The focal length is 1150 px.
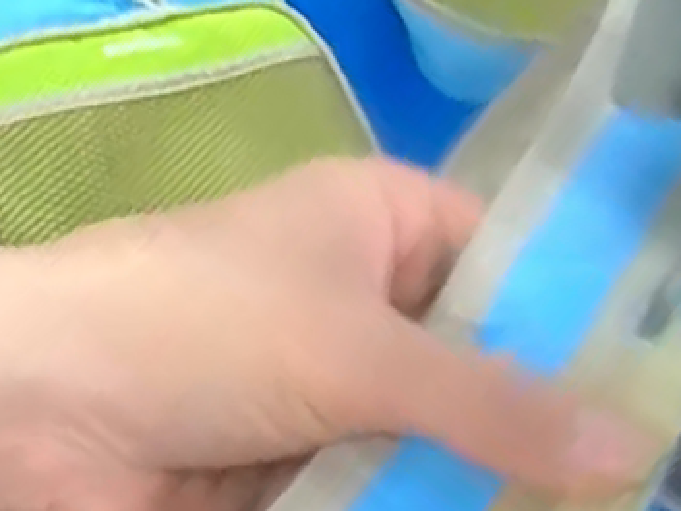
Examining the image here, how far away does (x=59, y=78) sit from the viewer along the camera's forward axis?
0.484 meters

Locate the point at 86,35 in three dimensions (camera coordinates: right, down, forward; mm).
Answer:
(-110, -94, 498)

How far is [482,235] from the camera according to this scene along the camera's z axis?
247 millimetres

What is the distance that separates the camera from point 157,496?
0.736 feet

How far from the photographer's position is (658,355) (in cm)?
23.3

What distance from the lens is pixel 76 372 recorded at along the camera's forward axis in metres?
0.201

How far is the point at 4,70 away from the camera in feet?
1.554

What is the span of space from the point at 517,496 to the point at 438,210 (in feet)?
0.220

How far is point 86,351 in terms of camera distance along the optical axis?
7.89 inches

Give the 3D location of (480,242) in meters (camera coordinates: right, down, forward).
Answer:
(0.029, -0.002, 0.247)

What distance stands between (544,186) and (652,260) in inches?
1.12

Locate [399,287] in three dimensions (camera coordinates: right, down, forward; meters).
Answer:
(0.013, 0.007, 0.254)

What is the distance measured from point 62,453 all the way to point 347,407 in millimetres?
55

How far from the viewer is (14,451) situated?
0.697 feet

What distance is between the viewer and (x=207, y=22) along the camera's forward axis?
20.83 inches
